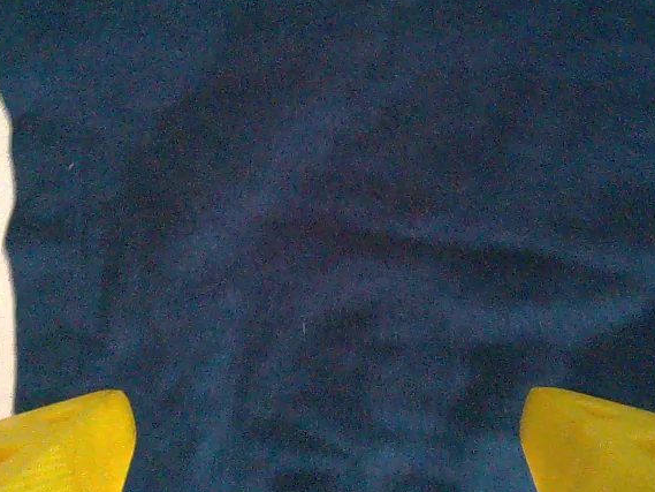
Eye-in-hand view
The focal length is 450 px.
What's the depth of the spot at pixel <10, 152> in this frame? Answer in mm. Roughly is fine. Number only. 129
distance from camera to the spot at pixel <309, 69>? Answer in mm. Roughly is fine. Number only. 109
From where this photo was taken, how far away is the spot at pixel <427, 13>? Answer in mm. Roughly is fine. Number only. 103
Need depth of the spot at pixel <231, 311> from the camera. Answer in mm. Roughly is fine. Number only. 123
What's the depth of the spot at pixel <574, 357> in this frame? Answer in mm. Roughly is fine. Number only. 113
Find the depth of the spot at pixel <440, 325>. Answer in mm. Roughly is fine. Number only. 117
Tell me how far into the scene the spot at pixel <563, 130> sits, measured from the camera. Answer in mm. Roughly is fine. Number only. 103
